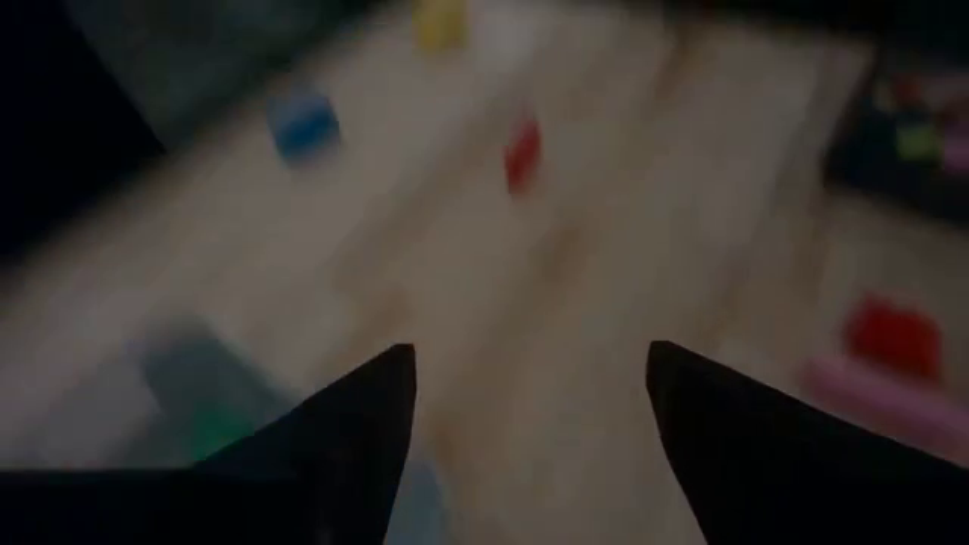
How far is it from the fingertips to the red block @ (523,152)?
It's 350 mm.
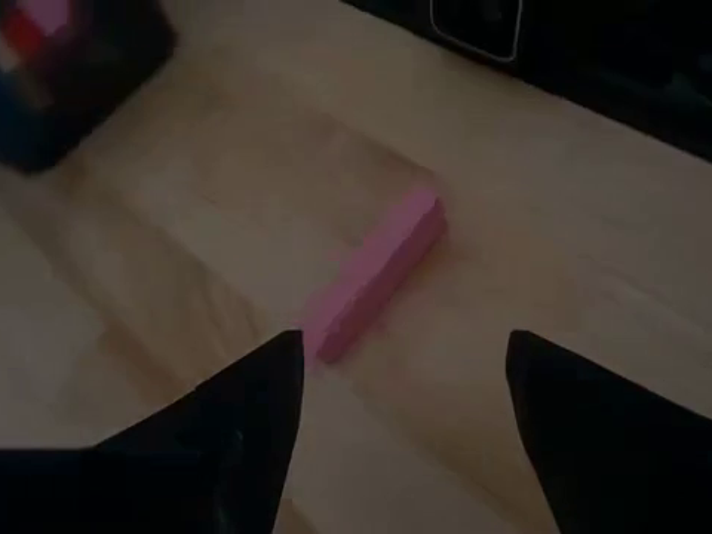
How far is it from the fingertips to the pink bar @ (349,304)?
It's 68 mm.
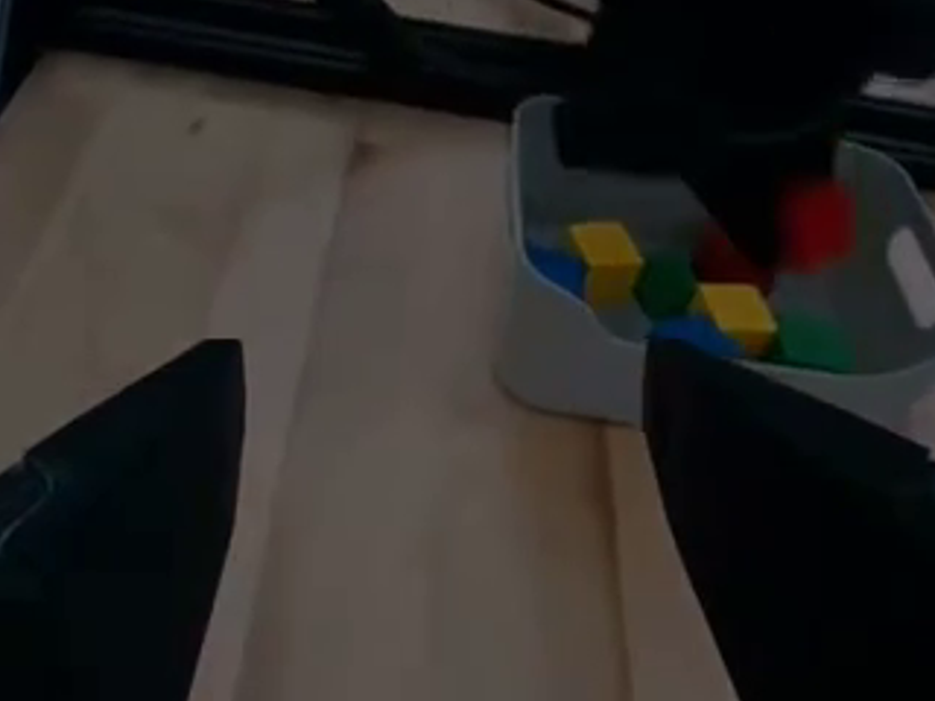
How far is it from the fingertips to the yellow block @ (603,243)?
It's 365 mm.
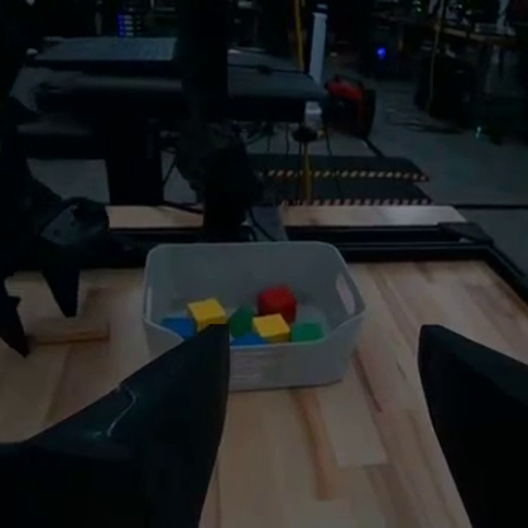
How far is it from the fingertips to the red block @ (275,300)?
It's 397 mm.
